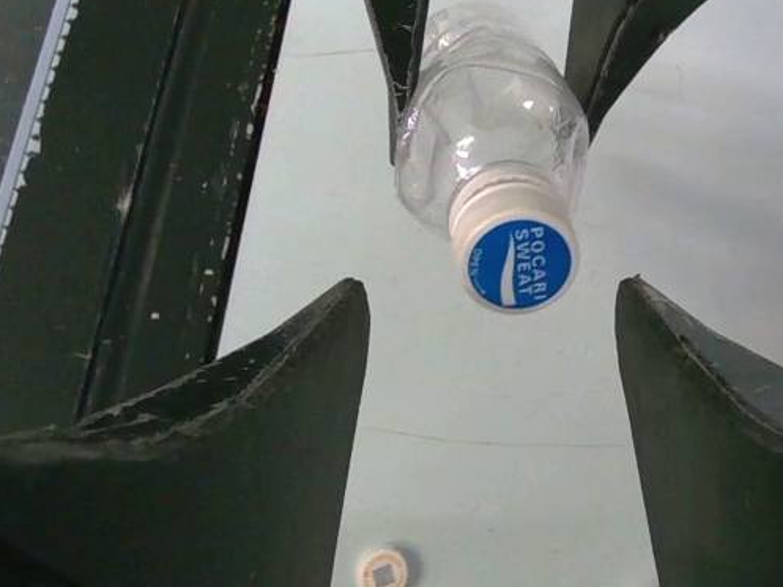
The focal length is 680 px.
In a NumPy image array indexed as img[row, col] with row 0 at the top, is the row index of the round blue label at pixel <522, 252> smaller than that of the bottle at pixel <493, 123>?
No
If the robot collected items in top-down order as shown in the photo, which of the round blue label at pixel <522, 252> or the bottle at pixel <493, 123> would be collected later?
The round blue label
